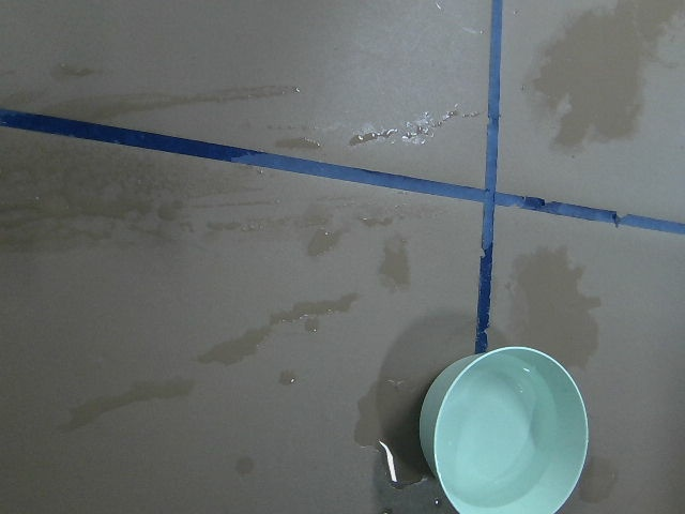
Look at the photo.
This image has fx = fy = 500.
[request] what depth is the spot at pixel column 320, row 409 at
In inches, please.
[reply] The camera sees the spot at pixel column 320, row 409 at a depth of 13 in.
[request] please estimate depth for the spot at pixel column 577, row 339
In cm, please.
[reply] The z-distance from the camera to the spot at pixel column 577, row 339 is 40 cm.
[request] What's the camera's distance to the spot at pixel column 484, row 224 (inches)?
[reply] In this image, the depth of the spot at pixel column 484, row 224 is roughly 15 in.
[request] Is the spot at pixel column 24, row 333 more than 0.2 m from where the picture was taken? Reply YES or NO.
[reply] YES
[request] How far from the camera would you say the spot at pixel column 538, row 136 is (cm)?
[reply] The spot at pixel column 538, row 136 is at a depth of 40 cm.
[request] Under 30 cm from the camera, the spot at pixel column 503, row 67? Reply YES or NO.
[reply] NO
